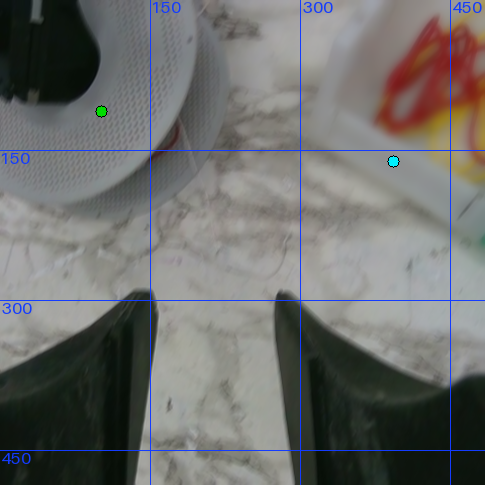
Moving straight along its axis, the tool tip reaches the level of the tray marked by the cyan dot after 5 inches.
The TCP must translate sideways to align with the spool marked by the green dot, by 3 inches to the left.
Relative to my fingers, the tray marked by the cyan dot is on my right.
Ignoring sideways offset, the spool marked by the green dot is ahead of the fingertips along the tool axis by 7 inches.
